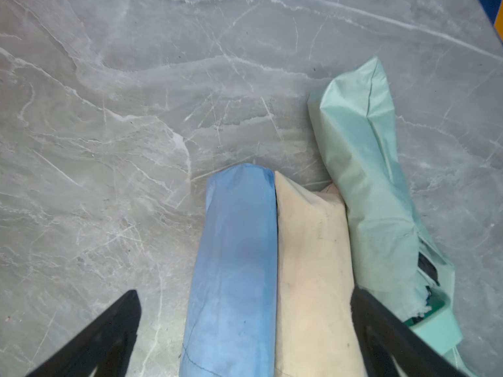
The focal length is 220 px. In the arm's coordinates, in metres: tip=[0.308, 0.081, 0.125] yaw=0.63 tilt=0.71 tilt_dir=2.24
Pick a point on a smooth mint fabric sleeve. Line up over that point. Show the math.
Smooth mint fabric sleeve: at (352, 111)
Spot straight below the gripper: (252, 276)
Gap right in the picture ≈ 0.085 m
Gap up in the picture ≈ 0.124 m
Picture right, in the arm's axes = (cos(yaw), sin(yaw)) = (cos(0.63), sin(0.63)) = (0.808, 0.589)
Picture up, in the arm's axes = (-sin(yaw), cos(yaw)) = (-0.589, 0.808)
Move = gap right * picture right + gap up * picture up = 0.085 * (0.808, 0.589) + 0.124 * (-0.589, 0.808) = (-0.004, 0.150) m
New position = tip + move = (0.308, 0.081) + (-0.004, 0.150) = (0.304, 0.231) m
Distance to move = sqrt((-0.004)^2 + 0.150^2) = 0.150 m
Lined up before the move (within 0.02 m)? 0.150 >= 0.02, so no
